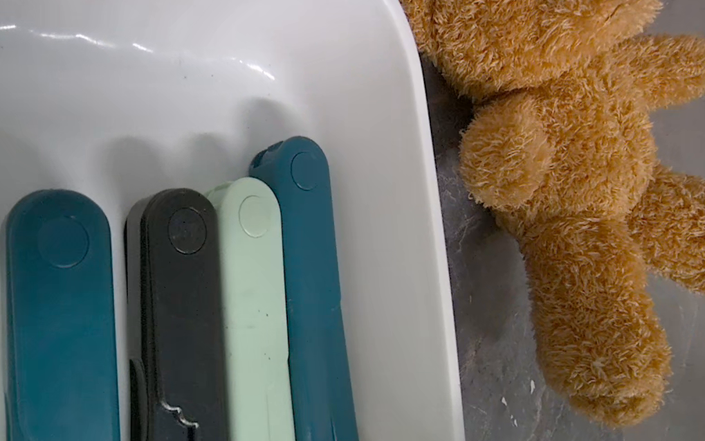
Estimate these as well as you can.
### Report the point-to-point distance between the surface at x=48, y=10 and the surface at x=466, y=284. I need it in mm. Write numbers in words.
Two hundred ninety-two millimetres

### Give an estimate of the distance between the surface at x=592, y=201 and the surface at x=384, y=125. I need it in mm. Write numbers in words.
One hundred ninety-one millimetres

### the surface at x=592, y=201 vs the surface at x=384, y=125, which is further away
The surface at x=592, y=201

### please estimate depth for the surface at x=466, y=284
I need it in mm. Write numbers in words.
Three hundred fifty millimetres

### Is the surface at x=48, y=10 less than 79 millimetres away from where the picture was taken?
No

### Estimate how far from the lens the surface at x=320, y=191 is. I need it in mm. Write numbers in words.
Two hundred eleven millimetres

